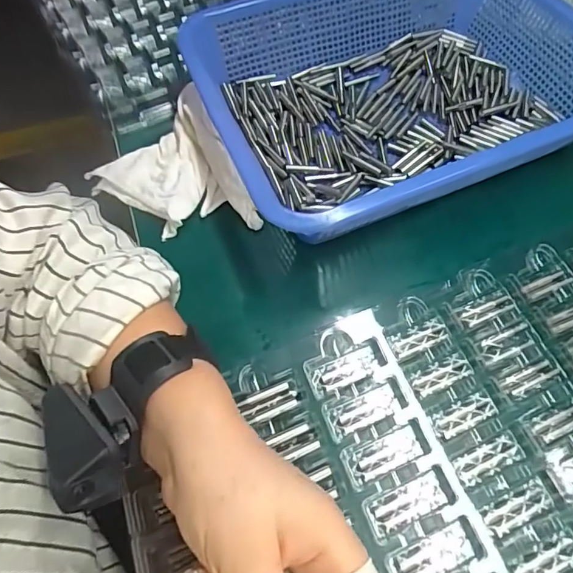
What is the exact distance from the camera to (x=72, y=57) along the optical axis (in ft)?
1.623

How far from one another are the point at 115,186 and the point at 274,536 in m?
0.330

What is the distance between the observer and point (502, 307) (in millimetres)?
358

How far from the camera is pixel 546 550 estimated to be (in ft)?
0.948

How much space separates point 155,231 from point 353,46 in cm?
29.7

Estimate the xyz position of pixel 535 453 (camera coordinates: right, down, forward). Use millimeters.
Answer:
(165, 108, 313)

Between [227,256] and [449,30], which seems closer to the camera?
[227,256]

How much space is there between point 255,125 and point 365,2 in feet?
0.602

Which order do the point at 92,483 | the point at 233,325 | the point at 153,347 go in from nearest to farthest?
the point at 92,483
the point at 153,347
the point at 233,325

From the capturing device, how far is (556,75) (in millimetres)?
435

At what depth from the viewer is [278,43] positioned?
46.9 centimetres

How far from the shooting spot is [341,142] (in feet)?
1.467

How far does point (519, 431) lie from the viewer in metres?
0.319

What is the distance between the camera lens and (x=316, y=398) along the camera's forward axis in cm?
34.0

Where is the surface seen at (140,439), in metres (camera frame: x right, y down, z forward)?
(-0.075, 0.077, 0.266)

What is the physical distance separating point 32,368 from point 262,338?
0.514ft

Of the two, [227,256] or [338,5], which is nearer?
[227,256]

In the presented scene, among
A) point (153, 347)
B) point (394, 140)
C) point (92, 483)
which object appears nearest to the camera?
point (92, 483)

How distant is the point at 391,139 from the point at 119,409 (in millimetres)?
333

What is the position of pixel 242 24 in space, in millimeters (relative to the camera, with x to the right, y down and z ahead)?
(-43, -261, 444)

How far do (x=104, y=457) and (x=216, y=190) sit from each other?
0.803ft

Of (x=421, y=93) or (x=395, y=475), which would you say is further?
(x=421, y=93)

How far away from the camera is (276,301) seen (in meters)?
0.387
